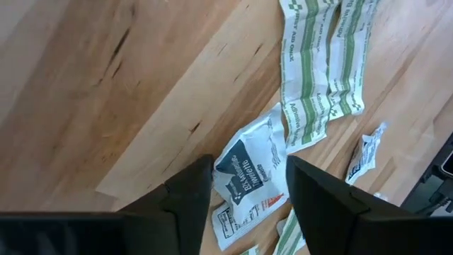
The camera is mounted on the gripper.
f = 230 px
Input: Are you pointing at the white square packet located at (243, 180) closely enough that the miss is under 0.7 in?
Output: Yes
